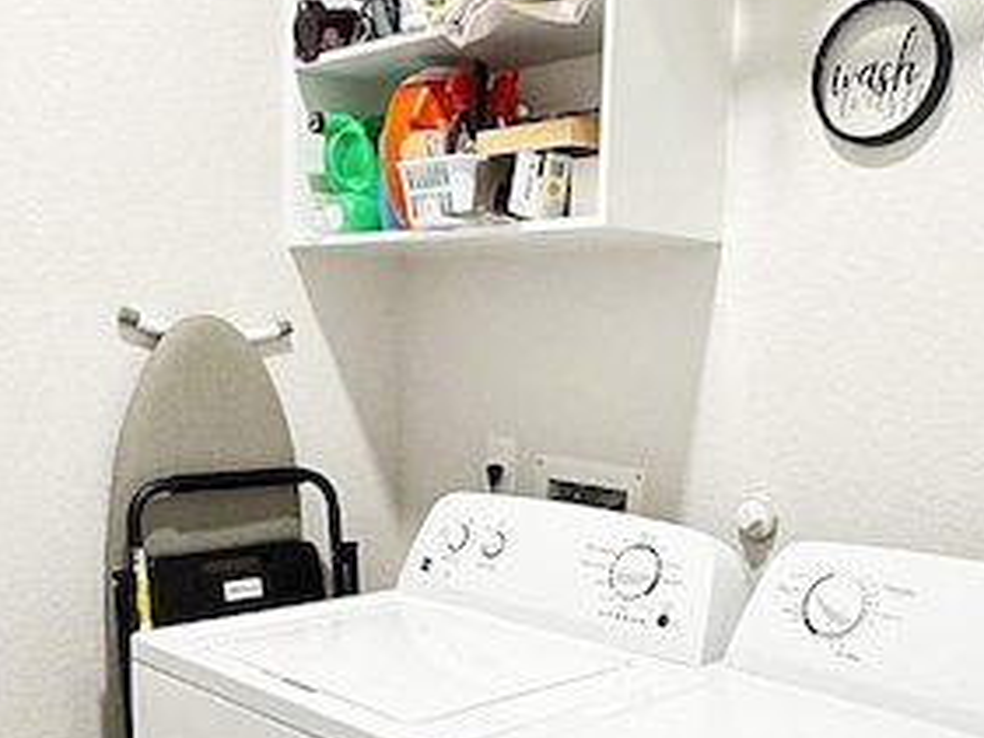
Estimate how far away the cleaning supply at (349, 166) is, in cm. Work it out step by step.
Opposite edges: (341, 113), (352, 234)
Actual size ≈ 22.5 cm
Apparent size = √((352 − 341)² + (234 − 113)²) = 121 px
Focal length ≈ 1230 px
Depth = focal length × actual size / apparent size = 1230 × 22.5 / 121 = 228.7 cm
